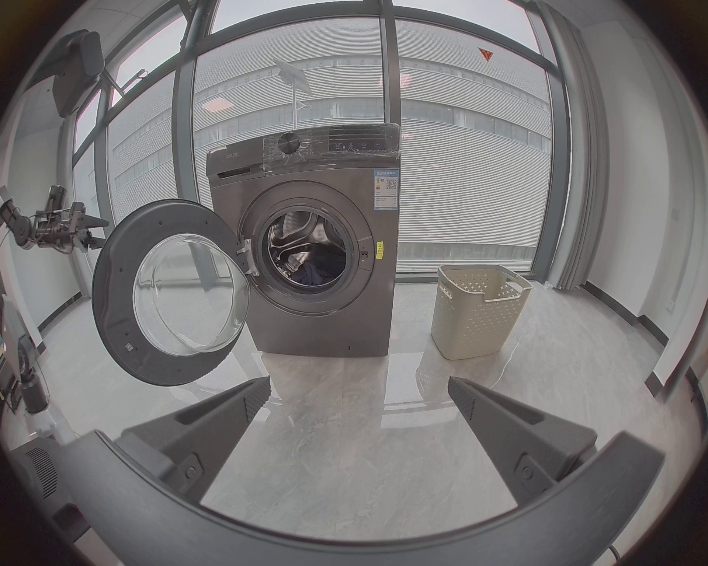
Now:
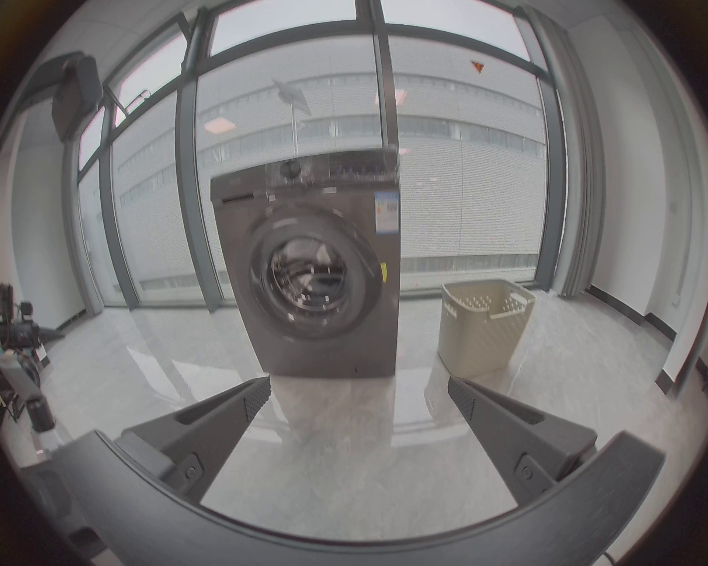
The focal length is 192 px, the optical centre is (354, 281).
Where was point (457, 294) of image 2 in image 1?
[452, 277]
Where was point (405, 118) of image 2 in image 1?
[409, 103]
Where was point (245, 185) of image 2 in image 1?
[243, 159]
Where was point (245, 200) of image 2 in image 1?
[241, 174]
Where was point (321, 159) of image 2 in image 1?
[321, 133]
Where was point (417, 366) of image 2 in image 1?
[410, 349]
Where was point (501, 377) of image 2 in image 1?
[493, 362]
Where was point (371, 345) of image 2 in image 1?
[364, 323]
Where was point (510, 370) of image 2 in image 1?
[502, 356]
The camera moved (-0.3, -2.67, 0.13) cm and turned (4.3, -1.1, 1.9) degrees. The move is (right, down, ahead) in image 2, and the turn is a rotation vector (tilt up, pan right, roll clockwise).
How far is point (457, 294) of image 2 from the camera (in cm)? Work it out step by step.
Match in image 1: (452, 277)
Lens distortion: too large to triangulate
Estimated depth ≈ 81.8 cm
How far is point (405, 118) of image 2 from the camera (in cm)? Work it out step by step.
Match in image 1: (409, 103)
Lens distortion: too large to triangulate
Estimated depth ≈ 97.0 cm
